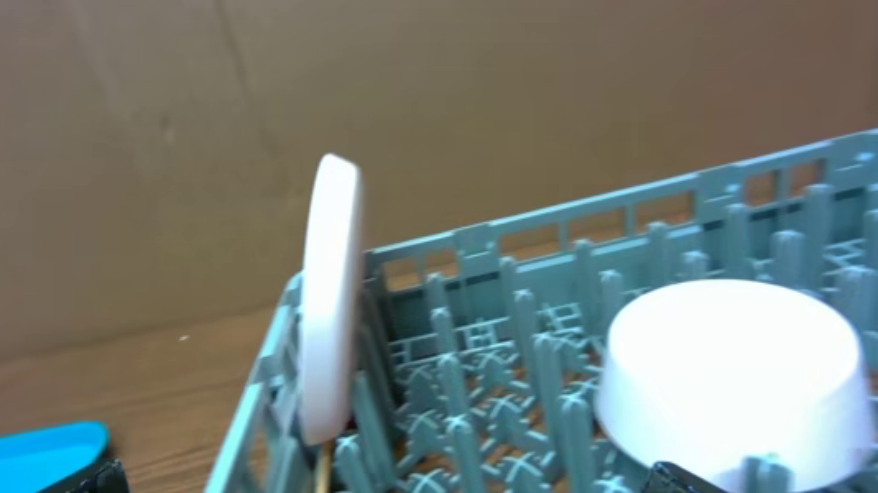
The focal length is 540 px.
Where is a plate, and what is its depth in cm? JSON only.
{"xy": [331, 296], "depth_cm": 26.1}
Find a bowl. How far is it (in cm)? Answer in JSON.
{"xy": [732, 378], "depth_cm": 22.1}
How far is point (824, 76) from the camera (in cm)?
53.5
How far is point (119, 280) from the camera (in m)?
0.656
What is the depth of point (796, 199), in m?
0.397
